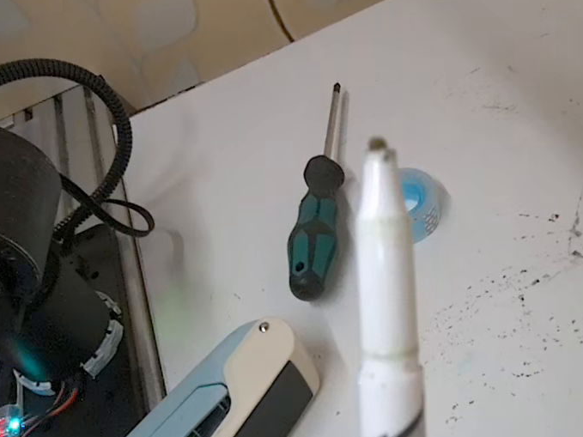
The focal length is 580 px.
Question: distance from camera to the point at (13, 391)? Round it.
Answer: Somewhere near 38 centimetres.

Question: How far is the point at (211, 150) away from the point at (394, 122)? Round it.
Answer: That's roughly 15 centimetres.

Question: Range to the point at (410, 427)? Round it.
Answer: It's roughly 8 centimetres from the lens.

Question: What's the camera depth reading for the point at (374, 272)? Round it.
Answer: Around 9 centimetres.

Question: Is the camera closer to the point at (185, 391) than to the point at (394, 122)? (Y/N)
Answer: Y

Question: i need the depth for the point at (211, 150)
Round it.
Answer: Approximately 51 centimetres.

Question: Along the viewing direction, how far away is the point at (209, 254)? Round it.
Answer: The depth is 43 centimetres.

